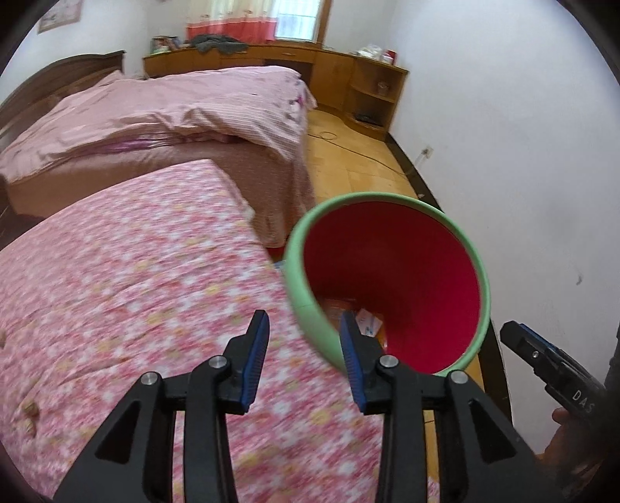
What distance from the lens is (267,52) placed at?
6.509 feet

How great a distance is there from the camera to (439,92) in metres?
1.17

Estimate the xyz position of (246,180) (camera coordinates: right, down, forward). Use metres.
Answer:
(-0.177, -0.223, 0.662)

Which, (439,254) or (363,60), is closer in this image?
(439,254)

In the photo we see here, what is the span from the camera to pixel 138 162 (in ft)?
1.91

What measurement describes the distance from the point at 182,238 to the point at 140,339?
11.7cm

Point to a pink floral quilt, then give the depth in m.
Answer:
[128,294], 0.179 m

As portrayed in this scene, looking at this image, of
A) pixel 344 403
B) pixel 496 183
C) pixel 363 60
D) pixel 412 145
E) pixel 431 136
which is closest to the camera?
pixel 344 403

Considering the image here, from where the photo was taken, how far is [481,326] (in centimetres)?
20.0

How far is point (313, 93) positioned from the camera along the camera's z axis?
2369 millimetres

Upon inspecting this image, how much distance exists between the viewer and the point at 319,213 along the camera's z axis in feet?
0.86

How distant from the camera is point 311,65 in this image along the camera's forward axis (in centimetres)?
213.4

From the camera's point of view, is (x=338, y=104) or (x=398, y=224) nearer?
(x=398, y=224)

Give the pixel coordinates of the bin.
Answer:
[306, 279]

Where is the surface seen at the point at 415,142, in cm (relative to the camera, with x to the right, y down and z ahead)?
(83.1, -86.9, 154.1)

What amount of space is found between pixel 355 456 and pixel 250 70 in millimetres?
2068

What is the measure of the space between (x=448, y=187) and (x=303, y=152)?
964 millimetres

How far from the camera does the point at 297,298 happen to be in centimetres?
18.9

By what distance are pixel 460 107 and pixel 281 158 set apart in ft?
3.93
